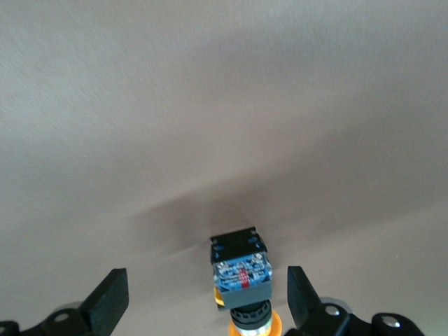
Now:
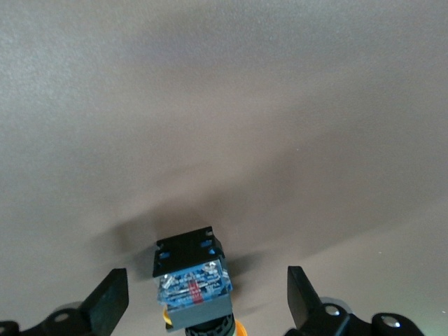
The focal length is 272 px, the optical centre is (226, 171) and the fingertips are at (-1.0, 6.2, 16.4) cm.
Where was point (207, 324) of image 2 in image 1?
[251, 306]
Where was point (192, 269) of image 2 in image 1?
[243, 259]
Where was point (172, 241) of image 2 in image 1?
[224, 237]
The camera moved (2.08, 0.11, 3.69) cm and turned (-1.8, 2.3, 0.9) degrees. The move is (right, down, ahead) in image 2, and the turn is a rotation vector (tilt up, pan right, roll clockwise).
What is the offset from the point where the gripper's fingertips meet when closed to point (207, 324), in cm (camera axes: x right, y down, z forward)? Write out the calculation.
Match in image 1: (251, 306)
Lens distortion: small
Without the rotation = (251, 306) rotated by (1.8, -2.3, -0.9) degrees = (242, 295)
Parallax in x = 242 - 207 = 35 px
Pixels from centre = 242 - 226 = 16 px
Depth = (focal length * move right - pixels from centre * move ahead) / parallax = (272 * 2.08 - 16 * 3.69) / 35 = (565.76 - 59.04) / 35 = 506.72 / 35 = 14.5 cm
Right of the camera = (x - centre x) * depth / focal length = (207 - 226) * 14.5 / 272 = -1.0 cm
Down from the camera = (y - centre y) * depth / focal length = (324 - 171) * 14.5 / 272 = 8.2 cm
From the fingertips = (right, down, depth) - fingertips = (-1.0, 8.2, 14.5) - (-1.0, 6.2, 16.4) = (0.0, 2.0, -1.9) cm
If I closed now, would that point be between the fingertips? no
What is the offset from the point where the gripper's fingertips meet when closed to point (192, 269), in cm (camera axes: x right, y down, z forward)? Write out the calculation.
Match in image 1: (243, 259)
Lens distortion: small
Without the rotation = (243, 259) rotated by (1.8, -2.3, -0.9) degrees = (233, 249)
Parallax in x = 233 - 192 = 41 px
Pixels from centre = 233 - 226 = 7 px
Depth = (focal length * move right - pixels from centre * move ahead) / parallax = (272 * 2.08 - 7 * 3.69) / 41 = (565.76 - 25.83) / 41 = 539.93 / 41 = 13.2 cm
Right of the camera = (x - centre x) * depth / focal length = (192 - 226) * 13.2 / 272 = -1.6 cm
Down from the camera = (y - centre y) * depth / focal length = (269 - 171) * 13.2 / 272 = 4.8 cm
From the fingertips = (right, down, depth) - fingertips = (-1.6, 4.8, 13.2) - (-1.0, 6.2, 16.4) = (-0.6, -1.4, -3.2) cm
If I closed now, would that point be between the fingertips? maybe
